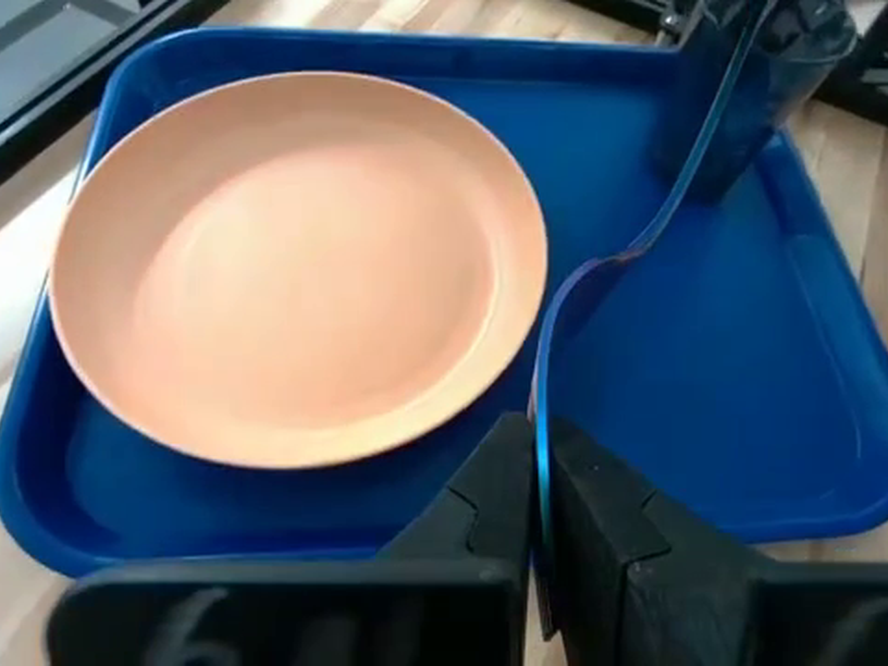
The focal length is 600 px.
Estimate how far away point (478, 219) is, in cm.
36.3
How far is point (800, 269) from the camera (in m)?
0.39
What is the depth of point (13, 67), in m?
1.52
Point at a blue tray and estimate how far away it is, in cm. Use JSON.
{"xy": [776, 370], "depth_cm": 34.9}
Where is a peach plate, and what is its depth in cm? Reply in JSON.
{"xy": [304, 259], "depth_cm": 34.4}
